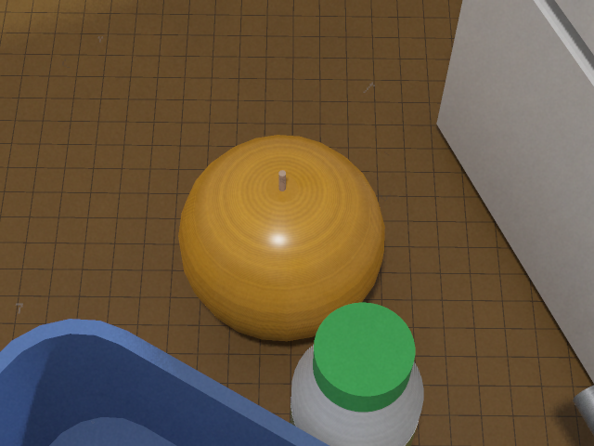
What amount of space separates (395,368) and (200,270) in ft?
0.35

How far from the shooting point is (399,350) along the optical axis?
0.34 metres

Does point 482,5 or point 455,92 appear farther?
point 455,92

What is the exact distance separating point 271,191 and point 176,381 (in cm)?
7.9

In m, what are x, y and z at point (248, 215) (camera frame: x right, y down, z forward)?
(-0.017, -0.003, 0.404)

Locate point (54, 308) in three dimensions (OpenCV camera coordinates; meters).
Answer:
(-0.098, 0.034, 0.463)

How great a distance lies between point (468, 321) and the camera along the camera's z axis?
46.2 centimetres

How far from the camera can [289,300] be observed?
40.7cm

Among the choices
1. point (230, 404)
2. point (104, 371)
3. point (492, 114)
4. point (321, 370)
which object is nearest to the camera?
point (321, 370)

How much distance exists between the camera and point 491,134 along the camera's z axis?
450 millimetres

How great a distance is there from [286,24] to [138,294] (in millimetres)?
153

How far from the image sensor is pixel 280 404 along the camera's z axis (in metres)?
0.44

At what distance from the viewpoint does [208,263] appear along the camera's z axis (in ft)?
1.35

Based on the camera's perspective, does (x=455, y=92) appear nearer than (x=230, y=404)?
No

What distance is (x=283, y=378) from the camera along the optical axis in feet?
1.47

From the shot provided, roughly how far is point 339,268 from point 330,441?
0.242 feet

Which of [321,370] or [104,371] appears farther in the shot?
[104,371]

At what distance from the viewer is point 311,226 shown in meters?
0.40

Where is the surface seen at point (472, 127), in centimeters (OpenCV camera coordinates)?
(7.2, -3.9, 46.5)

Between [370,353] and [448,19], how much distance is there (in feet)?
0.82

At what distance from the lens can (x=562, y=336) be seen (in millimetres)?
460

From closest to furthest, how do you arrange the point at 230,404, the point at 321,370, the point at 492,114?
the point at 321,370, the point at 230,404, the point at 492,114
